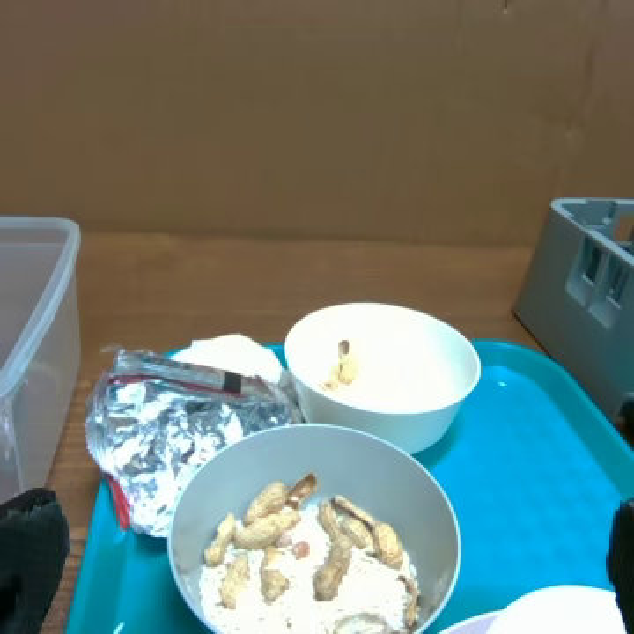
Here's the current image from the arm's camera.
Question: Would the foil wrapper appear on the right or left if this photo were shown mirrored?
1. left 2. right
Answer: 2

Question: Was the camera aimed too far left to have the foil wrapper centred?
1. yes 2. no
Answer: 2

